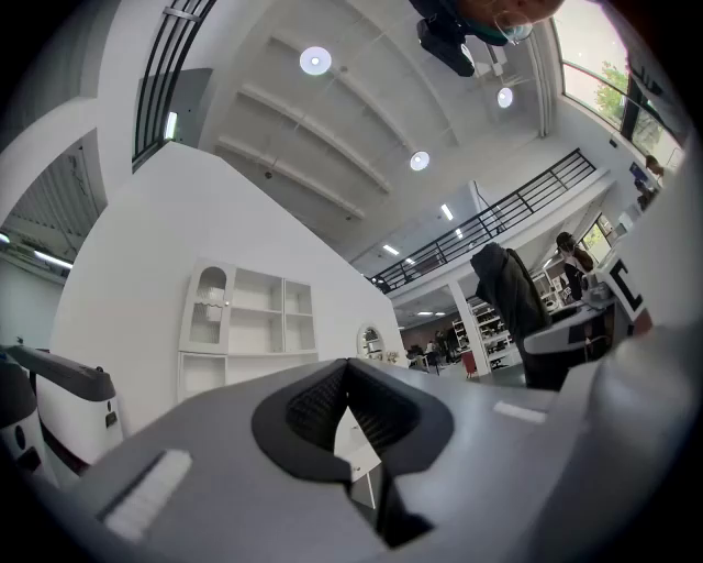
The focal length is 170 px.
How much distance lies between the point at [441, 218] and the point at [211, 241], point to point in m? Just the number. 6.93
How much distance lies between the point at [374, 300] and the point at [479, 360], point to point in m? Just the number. 2.97
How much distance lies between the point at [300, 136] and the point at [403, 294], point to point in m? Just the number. 5.62
